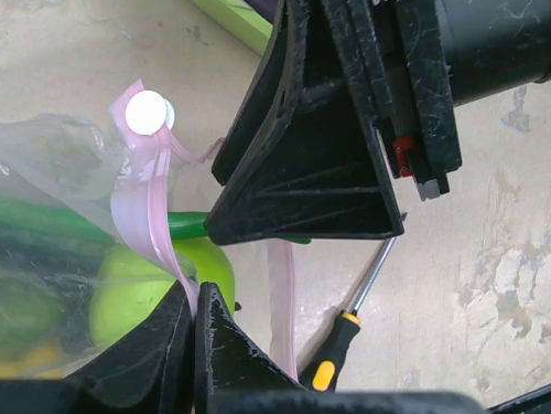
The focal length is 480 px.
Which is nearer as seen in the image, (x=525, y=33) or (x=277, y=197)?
(x=525, y=33)

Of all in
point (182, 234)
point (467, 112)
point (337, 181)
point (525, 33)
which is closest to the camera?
point (525, 33)

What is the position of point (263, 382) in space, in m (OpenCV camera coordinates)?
(-0.002, 0.028, 0.076)

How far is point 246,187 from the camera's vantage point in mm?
183

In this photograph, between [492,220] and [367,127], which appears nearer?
[367,127]

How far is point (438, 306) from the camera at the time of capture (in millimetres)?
431

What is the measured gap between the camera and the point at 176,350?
0.089 m

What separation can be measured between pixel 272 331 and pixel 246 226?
0.204 meters

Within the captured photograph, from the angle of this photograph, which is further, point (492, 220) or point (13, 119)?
point (492, 220)

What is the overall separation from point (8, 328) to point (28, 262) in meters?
0.039

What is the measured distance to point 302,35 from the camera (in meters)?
0.131

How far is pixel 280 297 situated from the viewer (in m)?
0.380

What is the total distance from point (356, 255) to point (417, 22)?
288mm

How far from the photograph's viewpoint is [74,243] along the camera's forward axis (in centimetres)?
26.5

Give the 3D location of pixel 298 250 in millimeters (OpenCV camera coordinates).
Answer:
(17, 35, 387)

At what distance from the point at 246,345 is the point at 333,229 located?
0.329 feet

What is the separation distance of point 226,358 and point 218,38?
0.326 metres

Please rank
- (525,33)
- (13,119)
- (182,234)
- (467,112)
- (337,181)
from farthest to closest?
1. (467,112)
2. (13,119)
3. (182,234)
4. (337,181)
5. (525,33)

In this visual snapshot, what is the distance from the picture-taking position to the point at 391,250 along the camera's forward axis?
0.416m

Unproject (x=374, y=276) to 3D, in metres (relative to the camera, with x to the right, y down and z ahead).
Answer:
(0.080, 0.058, 0.405)

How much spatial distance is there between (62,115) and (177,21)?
113 mm

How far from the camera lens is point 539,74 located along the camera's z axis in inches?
6.27

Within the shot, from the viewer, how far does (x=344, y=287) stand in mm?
401
